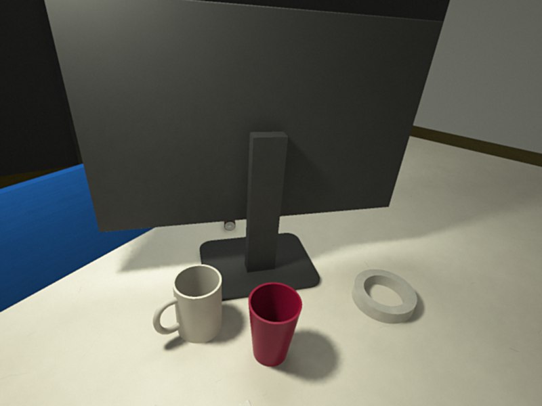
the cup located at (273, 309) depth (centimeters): 50
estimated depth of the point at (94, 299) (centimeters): 56
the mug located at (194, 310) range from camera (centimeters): 47
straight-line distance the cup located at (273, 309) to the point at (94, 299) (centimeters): 31
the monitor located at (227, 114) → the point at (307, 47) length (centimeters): 15
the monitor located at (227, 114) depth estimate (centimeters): 49
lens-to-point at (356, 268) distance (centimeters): 68
